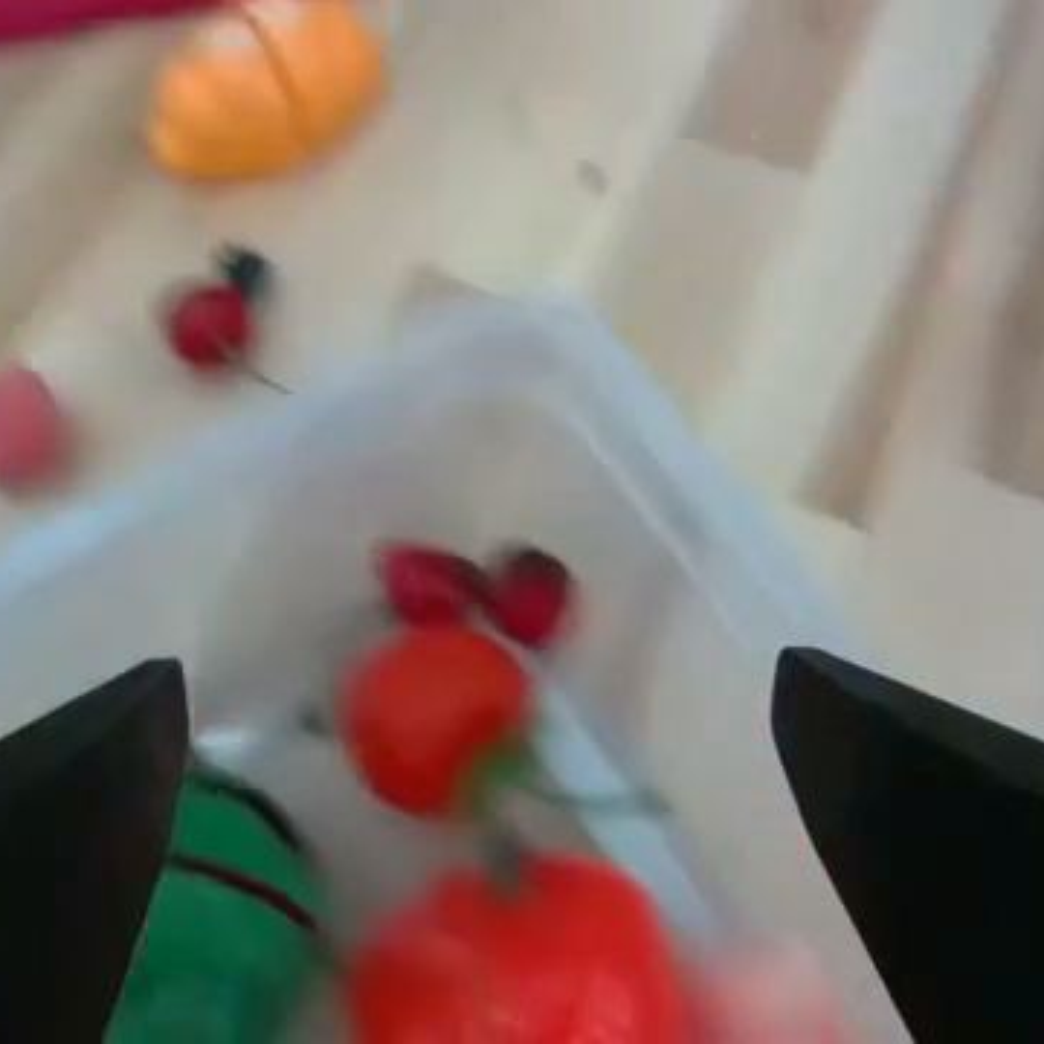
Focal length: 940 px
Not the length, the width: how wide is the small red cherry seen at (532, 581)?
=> ~19 millimetres
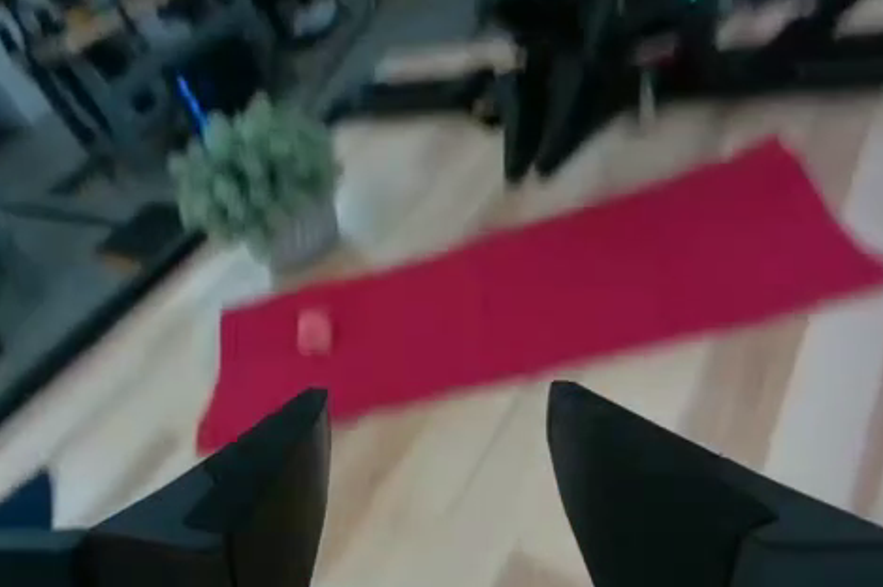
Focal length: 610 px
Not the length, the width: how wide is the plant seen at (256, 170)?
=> ~146 millimetres
